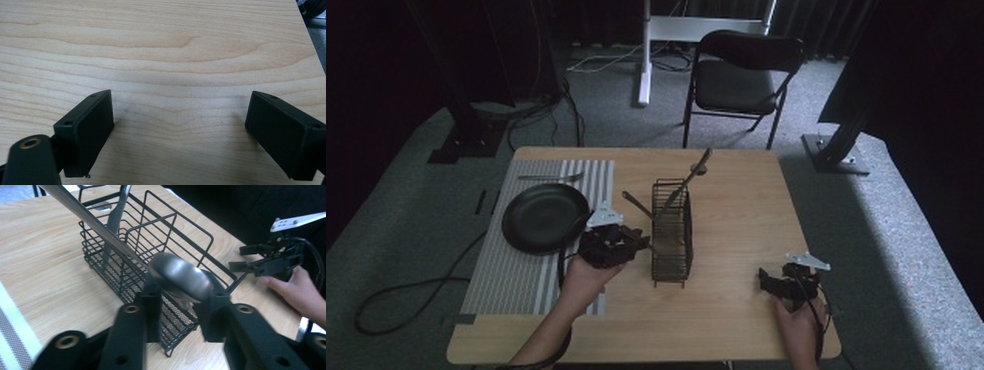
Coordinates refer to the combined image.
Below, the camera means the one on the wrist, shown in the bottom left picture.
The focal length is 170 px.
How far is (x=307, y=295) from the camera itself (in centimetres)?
32.1

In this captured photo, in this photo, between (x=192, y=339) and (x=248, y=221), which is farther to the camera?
(x=248, y=221)

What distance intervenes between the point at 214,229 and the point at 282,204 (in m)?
0.80

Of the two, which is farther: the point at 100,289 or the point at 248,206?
the point at 248,206

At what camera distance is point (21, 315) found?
0.740ft

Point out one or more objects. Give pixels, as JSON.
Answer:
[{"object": "black wire caddy", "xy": [154, 246]}, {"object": "metal spoon", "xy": [178, 279]}]

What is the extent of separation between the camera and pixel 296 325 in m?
0.33

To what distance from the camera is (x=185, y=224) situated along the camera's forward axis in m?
0.46

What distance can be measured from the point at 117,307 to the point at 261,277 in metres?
0.29

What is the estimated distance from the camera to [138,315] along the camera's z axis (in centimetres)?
7.0

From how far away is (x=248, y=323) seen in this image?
63 millimetres

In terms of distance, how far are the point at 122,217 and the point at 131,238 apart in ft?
0.26

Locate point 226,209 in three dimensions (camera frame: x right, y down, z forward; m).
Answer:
(0.477, -0.504, 1.231)

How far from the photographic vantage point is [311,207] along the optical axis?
0.89 metres

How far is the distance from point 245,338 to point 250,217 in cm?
129.7

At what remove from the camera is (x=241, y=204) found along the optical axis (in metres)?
1.14

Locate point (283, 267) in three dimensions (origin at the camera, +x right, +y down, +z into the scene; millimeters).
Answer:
(231, -19, 315)

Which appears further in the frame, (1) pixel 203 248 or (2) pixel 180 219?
(2) pixel 180 219
